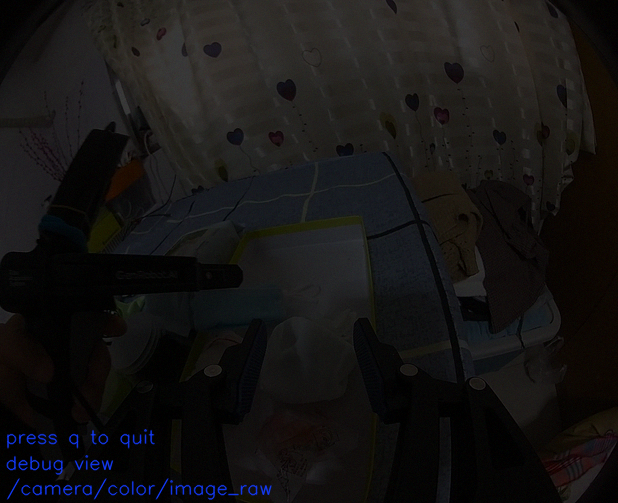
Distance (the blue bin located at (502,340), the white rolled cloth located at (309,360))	55.9 centimetres
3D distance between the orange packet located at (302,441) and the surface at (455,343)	13.2 centimetres
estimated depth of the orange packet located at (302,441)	11.0 centimetres
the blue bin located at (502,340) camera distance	41.0 centimetres
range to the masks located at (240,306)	20.5 centimetres
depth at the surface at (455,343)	15.2 centimetres
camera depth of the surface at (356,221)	27.6 centimetres
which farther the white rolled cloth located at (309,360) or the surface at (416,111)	the surface at (416,111)
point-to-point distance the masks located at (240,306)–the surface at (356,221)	16.4 centimetres
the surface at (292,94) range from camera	51.0 centimetres
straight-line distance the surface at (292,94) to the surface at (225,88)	18.0 centimetres
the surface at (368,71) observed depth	42.4 centimetres
